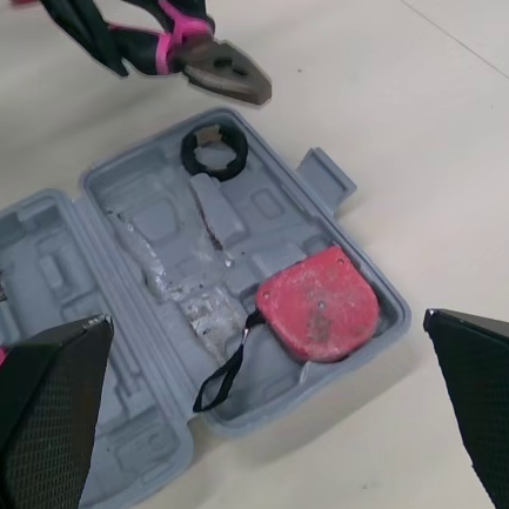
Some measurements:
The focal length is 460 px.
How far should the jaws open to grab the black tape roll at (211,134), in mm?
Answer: 45 millimeters
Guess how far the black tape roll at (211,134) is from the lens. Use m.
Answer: 0.323 meters
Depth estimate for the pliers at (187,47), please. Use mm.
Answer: 254 millimeters
